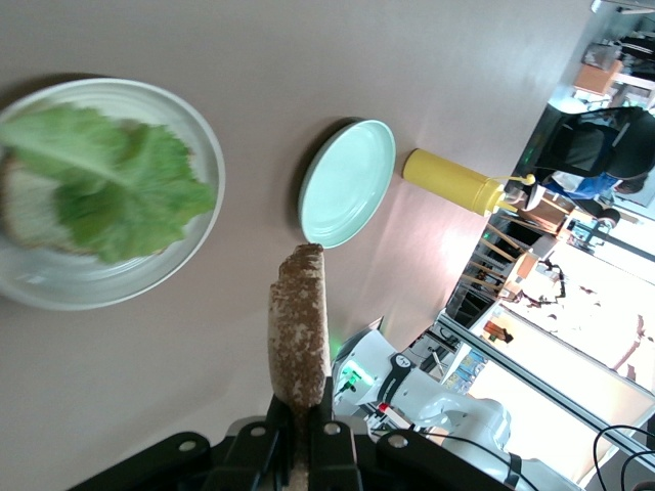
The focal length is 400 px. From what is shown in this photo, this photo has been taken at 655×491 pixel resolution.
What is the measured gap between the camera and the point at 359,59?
1.645 ft

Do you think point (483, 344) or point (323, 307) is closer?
point (323, 307)

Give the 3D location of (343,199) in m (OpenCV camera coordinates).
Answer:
(0.020, -0.078, 0.625)

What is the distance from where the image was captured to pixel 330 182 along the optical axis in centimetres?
57.5

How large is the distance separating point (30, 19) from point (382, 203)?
57.3cm

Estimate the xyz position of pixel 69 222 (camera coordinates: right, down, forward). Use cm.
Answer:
(-20.5, -2.1, 30.8)

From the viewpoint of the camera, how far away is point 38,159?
0.263 metres

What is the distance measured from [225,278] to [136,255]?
159 mm

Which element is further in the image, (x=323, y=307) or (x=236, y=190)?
(x=236, y=190)

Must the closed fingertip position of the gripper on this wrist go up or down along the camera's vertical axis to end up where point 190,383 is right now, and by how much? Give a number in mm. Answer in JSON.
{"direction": "down", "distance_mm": 128}

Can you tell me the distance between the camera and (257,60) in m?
0.390

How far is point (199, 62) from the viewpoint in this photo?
1.137 ft

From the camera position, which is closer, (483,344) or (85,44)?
(85,44)

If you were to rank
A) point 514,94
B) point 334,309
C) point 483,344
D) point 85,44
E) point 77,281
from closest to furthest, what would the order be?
point 85,44
point 77,281
point 334,309
point 514,94
point 483,344

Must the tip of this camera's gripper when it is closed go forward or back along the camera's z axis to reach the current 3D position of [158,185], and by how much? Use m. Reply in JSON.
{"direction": "forward", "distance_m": 0.176}

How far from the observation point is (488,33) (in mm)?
736

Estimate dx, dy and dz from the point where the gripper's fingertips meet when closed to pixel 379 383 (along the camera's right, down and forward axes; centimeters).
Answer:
(12.7, 25.8, 78.7)

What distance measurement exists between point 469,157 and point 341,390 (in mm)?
654

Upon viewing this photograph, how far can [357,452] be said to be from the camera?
114 millimetres

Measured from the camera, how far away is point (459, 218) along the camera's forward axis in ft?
3.889

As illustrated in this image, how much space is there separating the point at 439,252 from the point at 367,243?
0.481 metres

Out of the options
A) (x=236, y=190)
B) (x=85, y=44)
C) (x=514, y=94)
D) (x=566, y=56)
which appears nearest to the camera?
(x=85, y=44)

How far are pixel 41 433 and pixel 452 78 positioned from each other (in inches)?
30.89

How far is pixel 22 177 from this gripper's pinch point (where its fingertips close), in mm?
258

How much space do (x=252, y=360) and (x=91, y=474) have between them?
260 millimetres

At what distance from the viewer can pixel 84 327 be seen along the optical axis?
38.9 cm

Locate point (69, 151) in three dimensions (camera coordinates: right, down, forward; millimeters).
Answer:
(-181, -68, 272)
